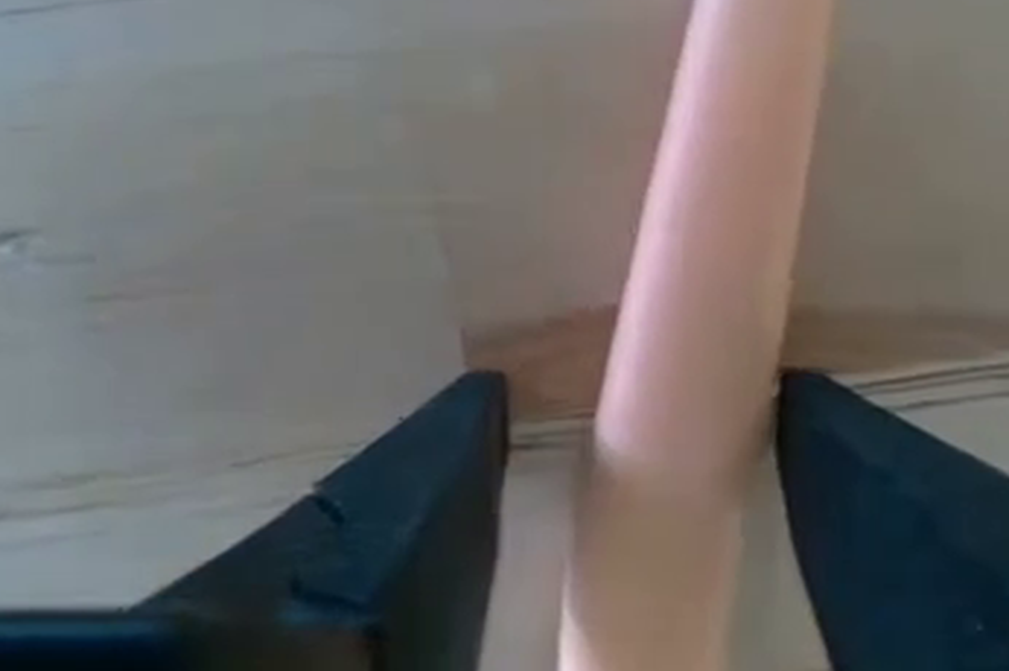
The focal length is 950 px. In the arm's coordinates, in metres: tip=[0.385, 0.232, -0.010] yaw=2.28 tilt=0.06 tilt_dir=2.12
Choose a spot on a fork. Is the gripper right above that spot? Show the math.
Fork: pixel (718, 220)
Spot straight below the gripper: (652, 409)
Offset right in the picture ≈ 0.004 m
Offset up in the picture ≈ 0.027 m
Picture right, in the arm's axes = (cos(yaw), sin(yaw)) = (cos(2.28), sin(2.28)) = (-0.651, 0.759)
Picture up, in the arm's axes = (-sin(yaw), cos(yaw)) = (-0.759, -0.651)
Move = offset right × picture right + offset up × picture up = 0.004 × (-0.651, 0.759) + 0.027 × (-0.759, -0.651) = (-0.023, -0.015) m
Goal = tip + move = (0.385, 0.232) + (-0.023, -0.015) = (0.362, 0.217) m
Distance to move = √((-0.023)² + (-0.015)²) = 0.027 m
Lined up (within 0.02 m)? 0.027 ≥ 0.02, so no
